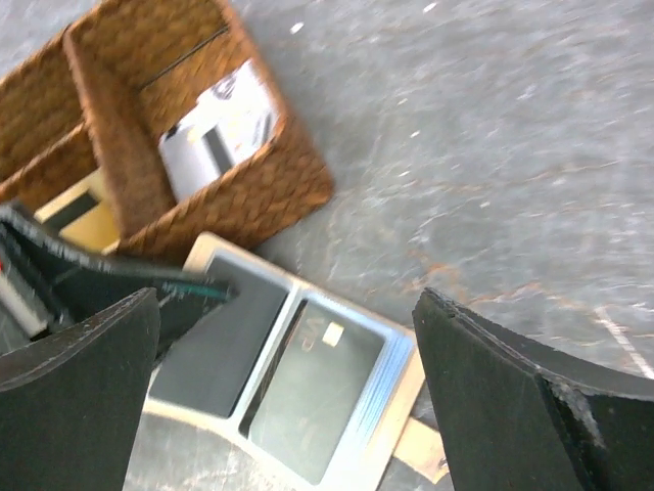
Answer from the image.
In this photo, of pixel x=438, y=305 and pixel x=101, y=195, the more distant one is pixel x=101, y=195.
The distance from the camera to pixel x=307, y=357 comes out to 26 cm.
In the comparison between pixel x=577, y=394 and pixel x=143, y=451, the closer to the camera is pixel x=577, y=394.
The camera sees pixel x=376, y=25 at a depth of 31 cm.
The camera depth at pixel x=230, y=121 is 31 cm.
The Euclidean distance from pixel x=101, y=195 to pixel x=143, y=451 measures 18 cm.
